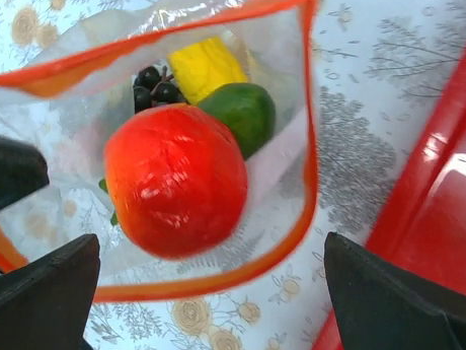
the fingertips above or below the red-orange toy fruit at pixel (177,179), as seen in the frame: below
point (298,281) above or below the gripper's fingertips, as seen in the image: below
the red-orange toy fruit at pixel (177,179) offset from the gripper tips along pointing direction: 2.5cm
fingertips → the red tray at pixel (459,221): 19.8cm
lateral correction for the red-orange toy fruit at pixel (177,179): left
